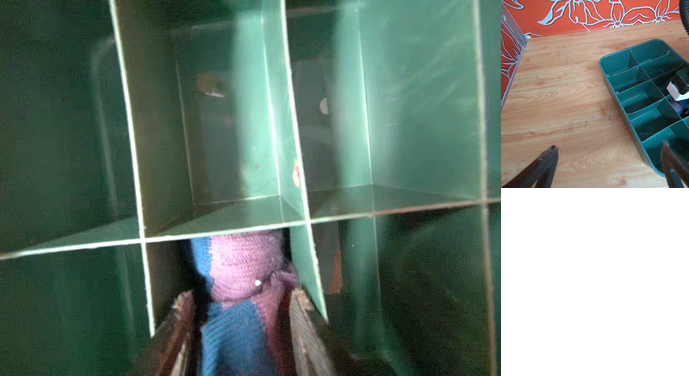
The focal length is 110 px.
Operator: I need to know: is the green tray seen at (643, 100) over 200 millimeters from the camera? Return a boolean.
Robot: True
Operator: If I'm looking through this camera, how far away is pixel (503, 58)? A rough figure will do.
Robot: Somewhere near 490 millimeters.
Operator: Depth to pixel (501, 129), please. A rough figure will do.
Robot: About 352 millimeters.
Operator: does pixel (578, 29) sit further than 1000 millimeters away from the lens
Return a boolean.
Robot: False
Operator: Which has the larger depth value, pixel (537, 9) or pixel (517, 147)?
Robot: Pixel (537, 9) is the more distant one.
